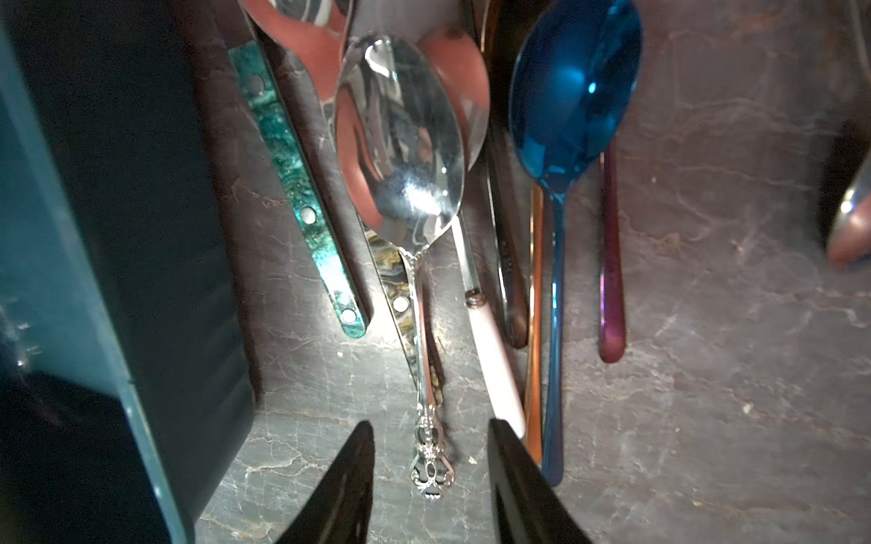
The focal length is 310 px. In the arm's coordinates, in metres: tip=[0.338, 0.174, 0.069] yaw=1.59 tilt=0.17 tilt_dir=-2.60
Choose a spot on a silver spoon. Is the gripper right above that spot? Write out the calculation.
Silver spoon: at (400, 155)
Where the gripper would land: (442, 336)
Gap right in the image ≈ -0.011 m
Gap up in the image ≈ 0.078 m
Image right, in the arm's axes = (cos(yaw), sin(yaw)) = (cos(1.59), sin(1.59)) = (-0.019, 1.000)
Image up, in the arm's axes = (-sin(yaw), cos(yaw)) = (-1.000, -0.019)
Move = gap right × image right + gap up × image up = -0.011 × (-0.019, 1.000) + 0.078 × (-1.000, -0.019) = (-0.078, -0.012) m
Goal = tip + move = (0.338, 0.174) + (-0.078, -0.012) = (0.260, 0.162) m
Distance to move = √((-0.078)² + (-0.012)²) = 0.079 m
Lined up (within 0.02 m)? 0.079 ≥ 0.02, so no
